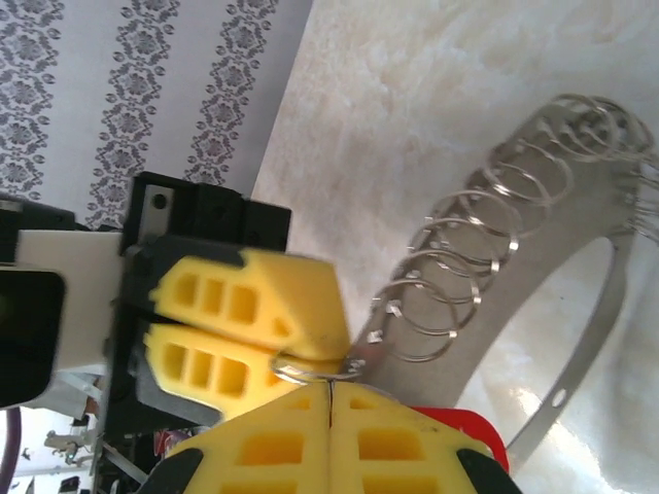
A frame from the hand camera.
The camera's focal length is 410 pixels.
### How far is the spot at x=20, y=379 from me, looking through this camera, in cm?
12.3 centimeters

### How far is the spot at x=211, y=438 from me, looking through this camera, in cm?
6.8 centimeters

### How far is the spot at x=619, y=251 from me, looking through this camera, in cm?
17.8 centimeters

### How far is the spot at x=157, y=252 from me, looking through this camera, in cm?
13.6 centimeters

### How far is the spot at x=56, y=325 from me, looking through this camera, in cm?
13.1 centimeters

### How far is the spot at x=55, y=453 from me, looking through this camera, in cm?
273.1 centimeters

